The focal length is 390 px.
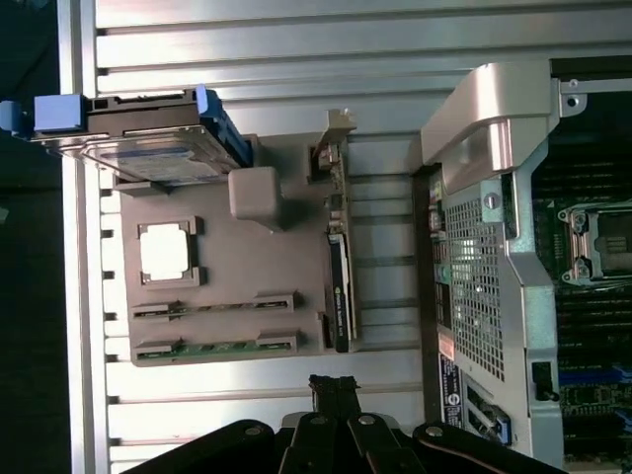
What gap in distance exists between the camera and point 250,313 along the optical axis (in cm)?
35.9

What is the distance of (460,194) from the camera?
0.914ft

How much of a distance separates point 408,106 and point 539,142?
0.189 metres

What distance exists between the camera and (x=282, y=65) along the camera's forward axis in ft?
1.239

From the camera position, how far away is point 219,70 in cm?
37.8

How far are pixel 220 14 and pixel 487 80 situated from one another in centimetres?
28.8

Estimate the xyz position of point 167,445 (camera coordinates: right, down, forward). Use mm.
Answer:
(-141, 194, 366)

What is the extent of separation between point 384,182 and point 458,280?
0.125m

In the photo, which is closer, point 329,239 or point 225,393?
point 329,239

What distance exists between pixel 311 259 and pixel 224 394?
0.152m

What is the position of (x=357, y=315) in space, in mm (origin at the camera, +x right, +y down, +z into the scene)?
(40, 70, 368)

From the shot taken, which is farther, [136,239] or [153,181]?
[136,239]

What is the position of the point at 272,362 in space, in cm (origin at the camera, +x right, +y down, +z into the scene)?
(-4.0, 11.4, 36.4)

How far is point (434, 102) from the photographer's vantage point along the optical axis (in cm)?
37.3

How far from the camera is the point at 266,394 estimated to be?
14.35 inches

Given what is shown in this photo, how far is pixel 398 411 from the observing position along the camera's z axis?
0.362 metres

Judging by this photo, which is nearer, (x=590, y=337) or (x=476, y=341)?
(x=476, y=341)

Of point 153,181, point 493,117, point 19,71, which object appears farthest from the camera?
point 19,71

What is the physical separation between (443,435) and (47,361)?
4.766ft

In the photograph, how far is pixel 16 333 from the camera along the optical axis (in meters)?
1.219

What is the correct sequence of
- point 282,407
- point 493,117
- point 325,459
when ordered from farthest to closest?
point 282,407
point 493,117
point 325,459

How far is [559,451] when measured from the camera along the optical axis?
197 millimetres
